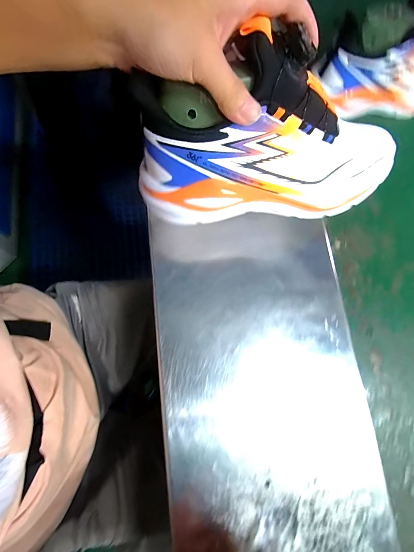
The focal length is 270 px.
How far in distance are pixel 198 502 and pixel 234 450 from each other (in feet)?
0.202

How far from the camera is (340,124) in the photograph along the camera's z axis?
10.06 inches

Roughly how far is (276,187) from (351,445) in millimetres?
290

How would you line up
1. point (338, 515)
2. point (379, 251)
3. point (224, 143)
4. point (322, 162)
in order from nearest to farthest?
point (224, 143) → point (322, 162) → point (338, 515) → point (379, 251)

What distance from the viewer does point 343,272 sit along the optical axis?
37.8cm

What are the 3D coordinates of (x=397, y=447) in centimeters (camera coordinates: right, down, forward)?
(23.5, 21.1, 33.0)

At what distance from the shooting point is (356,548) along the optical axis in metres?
0.272

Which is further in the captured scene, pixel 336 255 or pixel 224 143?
pixel 336 255

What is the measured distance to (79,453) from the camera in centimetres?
35.0

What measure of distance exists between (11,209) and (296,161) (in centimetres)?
108.6

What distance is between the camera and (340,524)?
0.279m

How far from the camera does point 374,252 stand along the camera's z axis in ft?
1.281

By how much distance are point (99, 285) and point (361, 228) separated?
1.480ft

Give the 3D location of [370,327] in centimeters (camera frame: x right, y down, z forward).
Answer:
(22.0, 7.0, 36.3)

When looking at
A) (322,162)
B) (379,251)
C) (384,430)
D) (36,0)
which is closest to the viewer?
(36,0)

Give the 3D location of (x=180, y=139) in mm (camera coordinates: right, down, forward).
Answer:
(-22, -111, 217)

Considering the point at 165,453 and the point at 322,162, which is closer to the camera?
the point at 322,162

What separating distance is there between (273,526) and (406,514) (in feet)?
0.569

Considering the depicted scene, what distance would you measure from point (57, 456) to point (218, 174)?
1.212ft

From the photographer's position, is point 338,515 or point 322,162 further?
point 338,515

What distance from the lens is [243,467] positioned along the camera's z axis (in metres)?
0.287

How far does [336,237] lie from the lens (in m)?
0.388

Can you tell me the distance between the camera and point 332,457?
293 mm
